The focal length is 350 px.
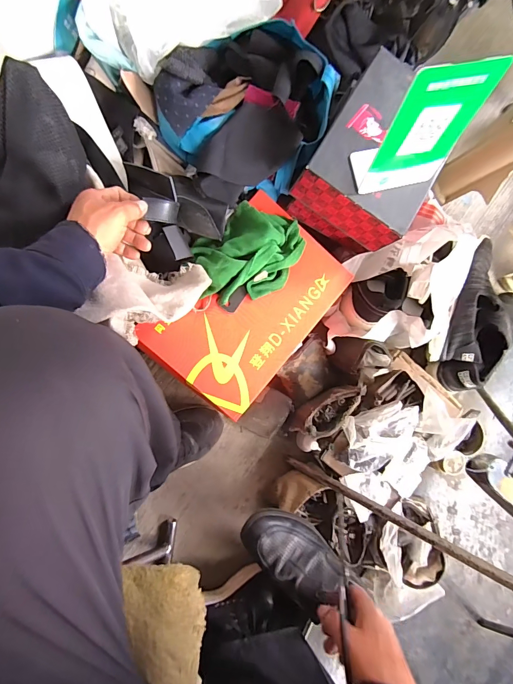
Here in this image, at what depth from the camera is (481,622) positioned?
0.748 m

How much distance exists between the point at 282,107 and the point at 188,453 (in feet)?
1.754

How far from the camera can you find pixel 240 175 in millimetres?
518

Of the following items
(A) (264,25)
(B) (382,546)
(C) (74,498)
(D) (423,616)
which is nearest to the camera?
(C) (74,498)

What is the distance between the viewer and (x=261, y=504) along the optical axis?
690 mm

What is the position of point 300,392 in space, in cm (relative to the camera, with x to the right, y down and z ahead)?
(7.8, 9.3, 66.1)

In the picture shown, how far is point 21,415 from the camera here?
178mm

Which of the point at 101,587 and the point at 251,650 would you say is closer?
the point at 101,587

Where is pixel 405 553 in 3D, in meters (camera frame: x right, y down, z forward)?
(0.272, 0.390, 0.674)

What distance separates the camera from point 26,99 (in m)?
0.371

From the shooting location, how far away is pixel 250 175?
0.522 m

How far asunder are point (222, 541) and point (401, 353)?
0.498m

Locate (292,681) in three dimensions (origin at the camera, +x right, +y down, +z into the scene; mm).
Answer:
(49, 477, 505)

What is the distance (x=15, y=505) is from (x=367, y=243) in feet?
1.839

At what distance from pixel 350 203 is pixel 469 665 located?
93.4 centimetres

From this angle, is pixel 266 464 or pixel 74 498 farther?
pixel 266 464

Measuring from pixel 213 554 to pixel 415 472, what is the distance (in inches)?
15.87

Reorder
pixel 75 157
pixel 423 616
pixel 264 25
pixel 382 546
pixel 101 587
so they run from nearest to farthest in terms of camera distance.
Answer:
pixel 101 587, pixel 75 157, pixel 264 25, pixel 382 546, pixel 423 616

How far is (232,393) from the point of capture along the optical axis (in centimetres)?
56.7

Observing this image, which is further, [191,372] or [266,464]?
[266,464]

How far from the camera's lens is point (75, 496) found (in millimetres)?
202

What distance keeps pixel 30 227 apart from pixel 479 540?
0.999 m

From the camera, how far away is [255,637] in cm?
55.4
